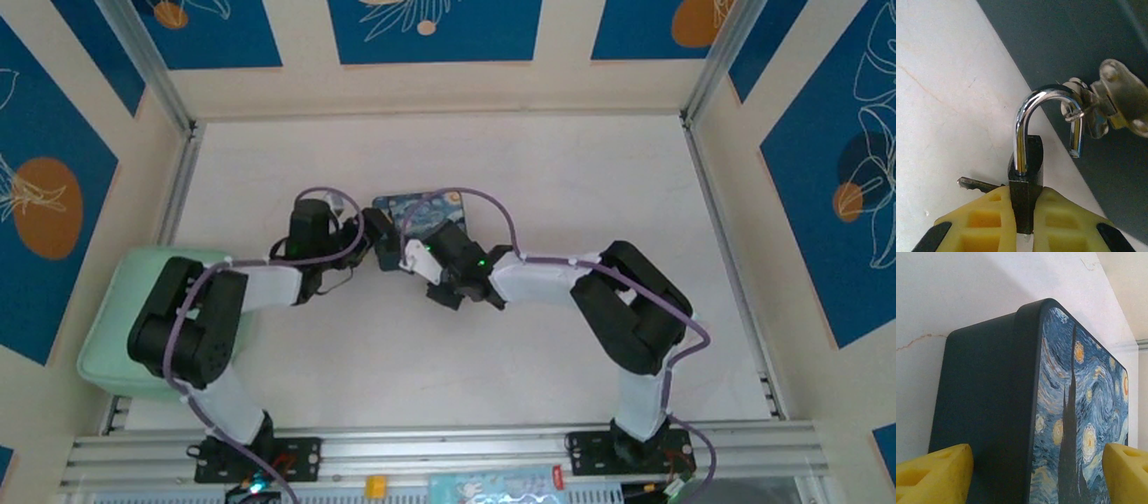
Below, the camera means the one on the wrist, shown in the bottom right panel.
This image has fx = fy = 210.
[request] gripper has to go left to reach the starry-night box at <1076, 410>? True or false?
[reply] false
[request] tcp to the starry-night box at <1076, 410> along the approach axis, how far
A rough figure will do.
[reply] about 3 centimetres
